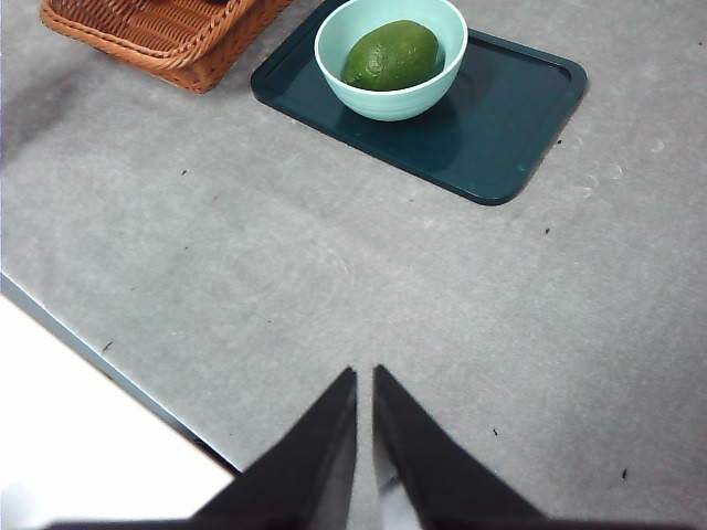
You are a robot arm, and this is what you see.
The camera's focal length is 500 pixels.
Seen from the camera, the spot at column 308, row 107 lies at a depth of 0.446m.
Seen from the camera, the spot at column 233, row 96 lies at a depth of 0.468m.
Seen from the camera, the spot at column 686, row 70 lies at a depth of 0.425m.
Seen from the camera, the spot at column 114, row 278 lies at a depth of 0.388m.
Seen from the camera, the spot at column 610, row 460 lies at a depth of 0.293m.
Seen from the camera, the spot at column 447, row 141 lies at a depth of 0.411m.
